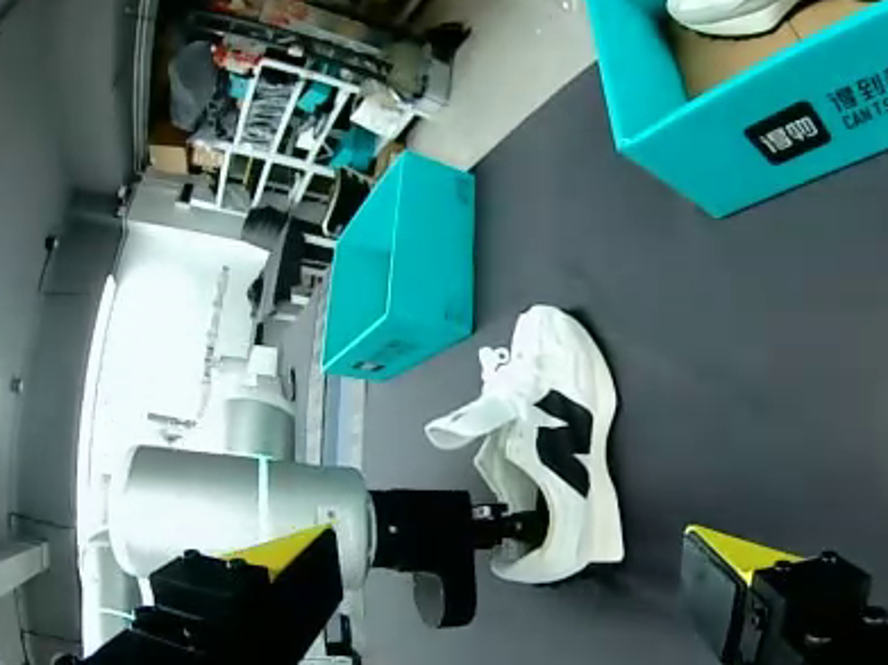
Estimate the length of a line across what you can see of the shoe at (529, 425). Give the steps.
Real size ≈ 23.7 cm
Edges: (492, 350), (596, 561)
Apparent size = √((596 - 492)² + (561 - 350)²) = 235 px
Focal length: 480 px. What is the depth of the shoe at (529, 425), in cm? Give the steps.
Depth = focal length × real size / apparent size = 480 × 23.7 / 235 = 48.4 cm
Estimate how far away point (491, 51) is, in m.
2.644
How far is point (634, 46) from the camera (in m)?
0.379
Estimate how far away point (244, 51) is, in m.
2.371
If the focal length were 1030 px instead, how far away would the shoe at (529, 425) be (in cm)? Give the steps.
Depth = focal length × real size / apparent size = 1030 × 23.7 / 235 = 103.9 cm
